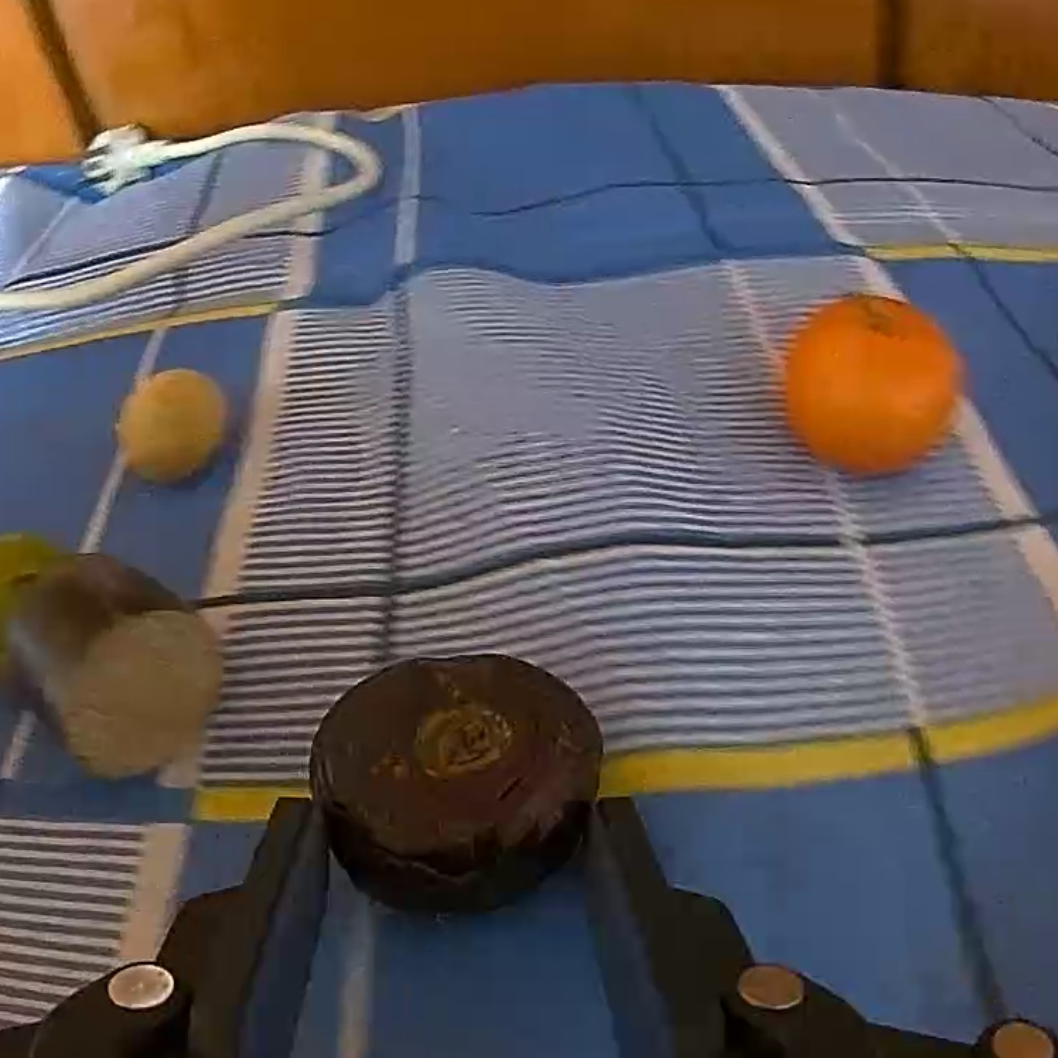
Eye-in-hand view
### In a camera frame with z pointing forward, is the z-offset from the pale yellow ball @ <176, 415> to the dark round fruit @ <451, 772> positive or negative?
negative

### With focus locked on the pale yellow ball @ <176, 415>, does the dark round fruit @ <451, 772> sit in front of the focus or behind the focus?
in front of the focus

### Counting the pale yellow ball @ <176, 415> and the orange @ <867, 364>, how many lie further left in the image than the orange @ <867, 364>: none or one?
one

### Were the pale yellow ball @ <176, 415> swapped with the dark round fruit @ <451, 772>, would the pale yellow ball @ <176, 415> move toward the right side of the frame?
yes

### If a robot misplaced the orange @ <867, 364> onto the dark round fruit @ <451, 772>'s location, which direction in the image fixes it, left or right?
right

